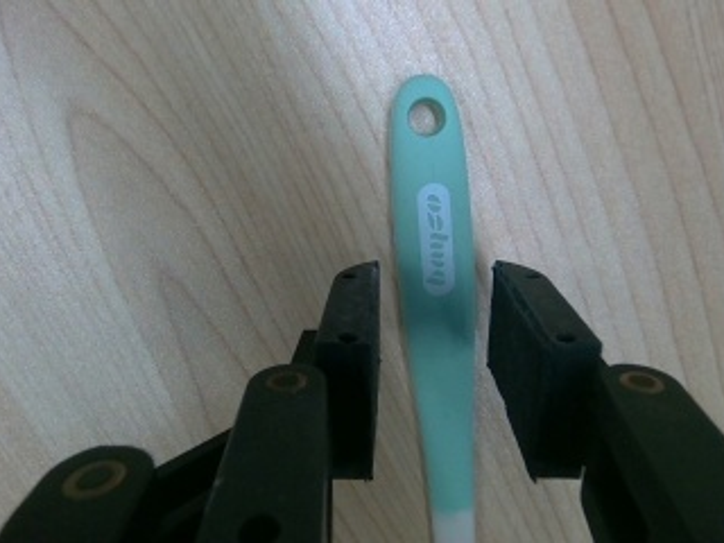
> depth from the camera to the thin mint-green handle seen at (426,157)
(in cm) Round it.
roughly 11 cm
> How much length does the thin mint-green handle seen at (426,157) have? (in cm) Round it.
roughly 11 cm
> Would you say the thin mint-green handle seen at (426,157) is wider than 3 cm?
no
